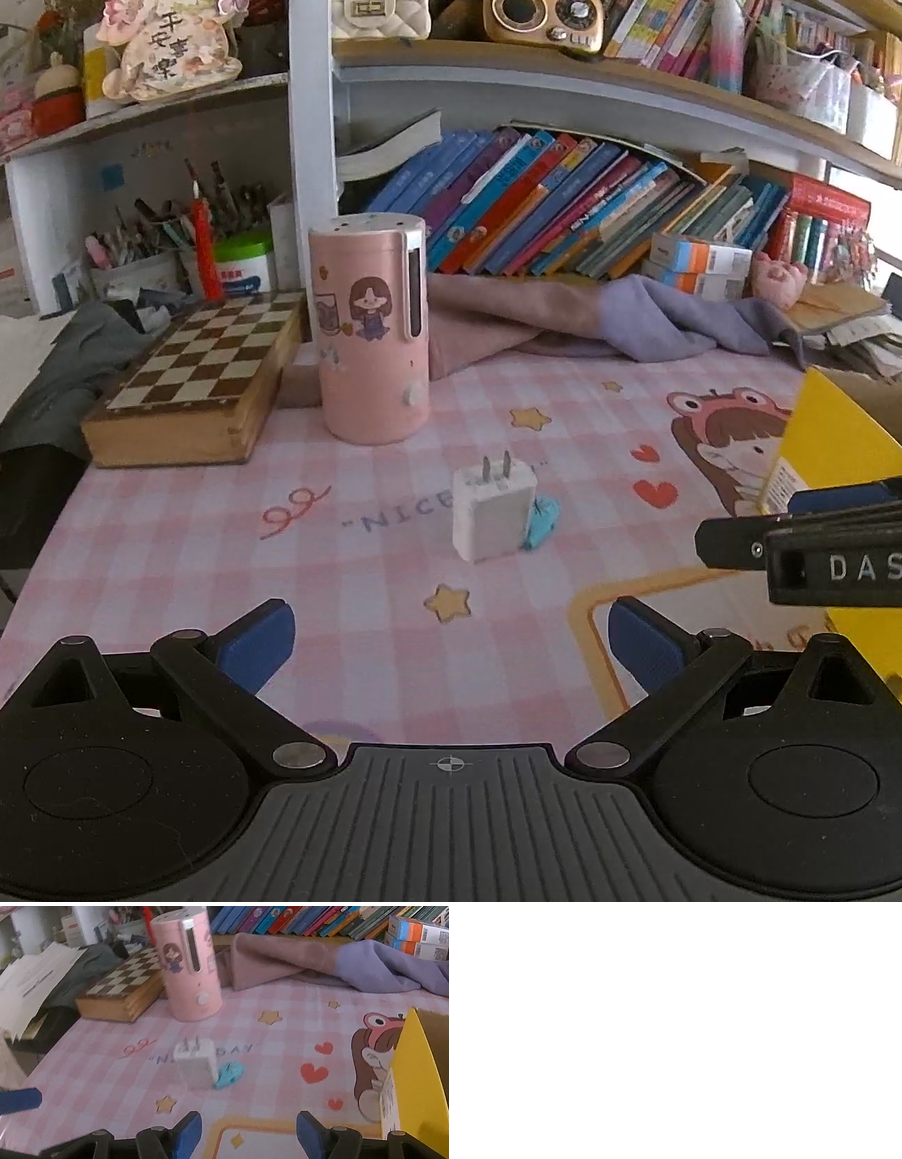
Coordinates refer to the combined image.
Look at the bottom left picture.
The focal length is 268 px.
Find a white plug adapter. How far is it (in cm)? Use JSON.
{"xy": [196, 1065], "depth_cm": 29.0}
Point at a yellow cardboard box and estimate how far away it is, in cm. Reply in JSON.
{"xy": [420, 1072], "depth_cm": 17.0}
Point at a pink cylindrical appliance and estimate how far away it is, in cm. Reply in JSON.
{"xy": [188, 966], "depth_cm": 34.9}
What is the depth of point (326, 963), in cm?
43.2
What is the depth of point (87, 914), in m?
0.638
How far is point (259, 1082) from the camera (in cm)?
31.4
